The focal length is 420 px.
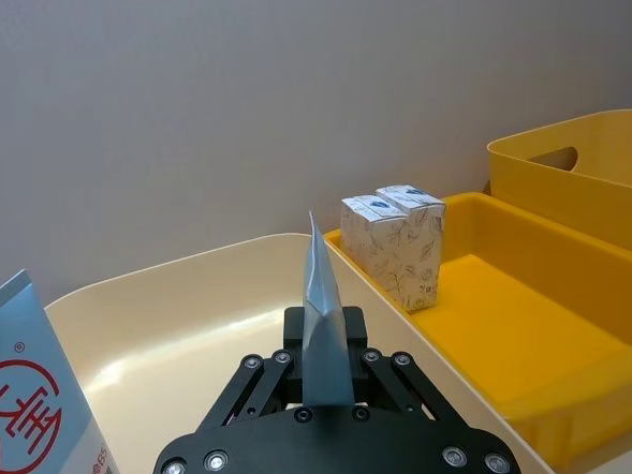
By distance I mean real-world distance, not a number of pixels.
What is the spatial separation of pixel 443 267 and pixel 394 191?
116mm

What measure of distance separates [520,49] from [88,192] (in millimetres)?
419

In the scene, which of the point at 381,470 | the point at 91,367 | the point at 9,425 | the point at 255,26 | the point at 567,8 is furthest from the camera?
the point at 567,8

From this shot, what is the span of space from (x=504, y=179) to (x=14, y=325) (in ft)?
1.270

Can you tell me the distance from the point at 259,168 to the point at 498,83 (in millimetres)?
253

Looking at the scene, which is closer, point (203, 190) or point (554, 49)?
point (203, 190)

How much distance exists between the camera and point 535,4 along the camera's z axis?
40.4 cm

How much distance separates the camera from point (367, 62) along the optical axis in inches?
14.56

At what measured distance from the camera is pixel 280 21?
13.20 inches

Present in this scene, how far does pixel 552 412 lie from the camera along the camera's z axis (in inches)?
7.61

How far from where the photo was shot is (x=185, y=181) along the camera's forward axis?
0.355 metres

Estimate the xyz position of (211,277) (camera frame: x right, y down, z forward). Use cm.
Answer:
(-9.5, 3.7, 38.4)

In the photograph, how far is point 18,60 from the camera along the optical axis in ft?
0.944

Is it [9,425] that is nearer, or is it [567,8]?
[9,425]

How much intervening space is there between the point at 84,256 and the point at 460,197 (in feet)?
1.167

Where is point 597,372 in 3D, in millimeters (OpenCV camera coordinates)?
(138, 66, 207)

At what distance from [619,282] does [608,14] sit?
0.302m

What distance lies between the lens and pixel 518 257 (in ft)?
1.289

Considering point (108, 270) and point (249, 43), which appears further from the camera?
point (108, 270)

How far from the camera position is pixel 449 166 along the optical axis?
1.429 feet

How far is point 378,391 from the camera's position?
0.147m

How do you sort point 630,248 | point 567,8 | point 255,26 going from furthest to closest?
point 567,8 → point 255,26 → point 630,248

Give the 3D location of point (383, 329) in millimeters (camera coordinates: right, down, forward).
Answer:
(45, 62, 284)
